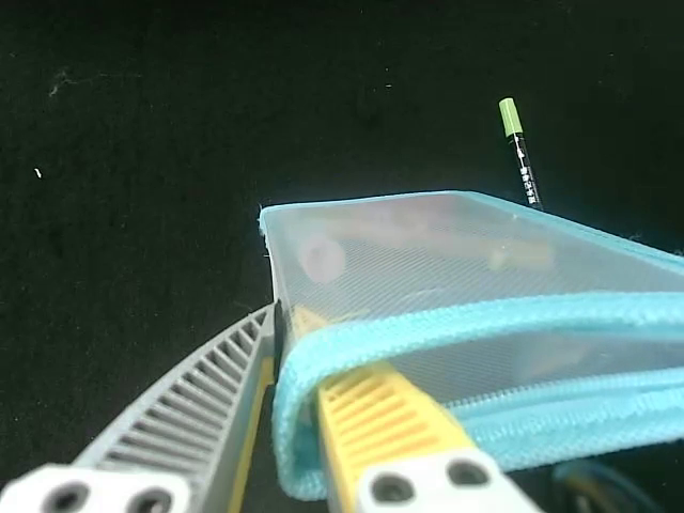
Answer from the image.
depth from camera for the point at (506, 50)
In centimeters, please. Estimated at 38.0 cm.
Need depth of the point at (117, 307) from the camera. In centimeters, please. 30.6 cm.
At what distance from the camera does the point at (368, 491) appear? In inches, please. 2.8 in.
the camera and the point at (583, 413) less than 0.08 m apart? No
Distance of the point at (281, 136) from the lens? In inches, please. The point at (281, 136) sits about 13.6 in away.
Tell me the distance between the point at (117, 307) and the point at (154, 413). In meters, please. Estimated: 0.237 m.
